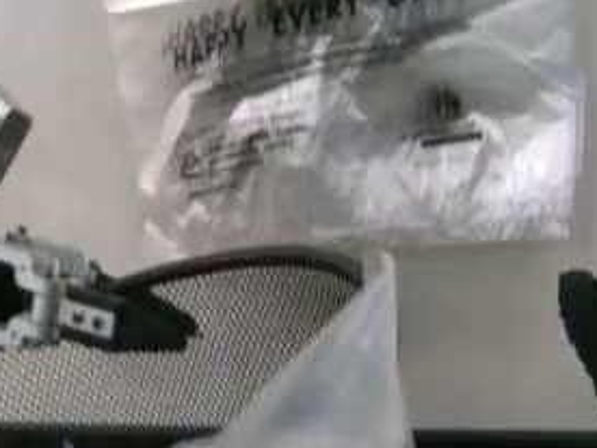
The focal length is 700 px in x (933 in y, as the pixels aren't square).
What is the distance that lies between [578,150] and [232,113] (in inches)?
8.72

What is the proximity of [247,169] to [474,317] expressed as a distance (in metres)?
0.198

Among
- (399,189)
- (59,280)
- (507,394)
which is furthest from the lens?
(507,394)

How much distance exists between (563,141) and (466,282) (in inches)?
5.58

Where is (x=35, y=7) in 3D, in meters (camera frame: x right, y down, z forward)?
(-0.245, -0.151, 0.633)

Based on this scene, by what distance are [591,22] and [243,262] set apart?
0.273 meters

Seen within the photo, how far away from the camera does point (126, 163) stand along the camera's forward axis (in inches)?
25.19

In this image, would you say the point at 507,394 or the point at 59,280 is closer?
the point at 59,280

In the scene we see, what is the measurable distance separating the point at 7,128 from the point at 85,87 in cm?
28.8

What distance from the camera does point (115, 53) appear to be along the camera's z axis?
21.84 inches

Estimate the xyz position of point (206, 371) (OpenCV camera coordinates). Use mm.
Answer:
(-50, 59, 370)

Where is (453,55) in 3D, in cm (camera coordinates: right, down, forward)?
(9.1, -7.6, 45.0)

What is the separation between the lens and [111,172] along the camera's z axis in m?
0.650

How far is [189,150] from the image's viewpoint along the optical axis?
52.7 centimetres

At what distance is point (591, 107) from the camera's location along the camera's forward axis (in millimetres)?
495

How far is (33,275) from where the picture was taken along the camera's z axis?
316 millimetres

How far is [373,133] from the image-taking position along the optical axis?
0.478 m

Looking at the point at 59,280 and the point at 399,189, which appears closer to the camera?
the point at 59,280

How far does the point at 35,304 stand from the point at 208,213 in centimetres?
22.2

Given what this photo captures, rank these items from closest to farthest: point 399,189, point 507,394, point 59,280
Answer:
point 59,280 → point 399,189 → point 507,394

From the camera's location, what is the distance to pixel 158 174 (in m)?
0.543

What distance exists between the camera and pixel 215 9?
49.8 cm
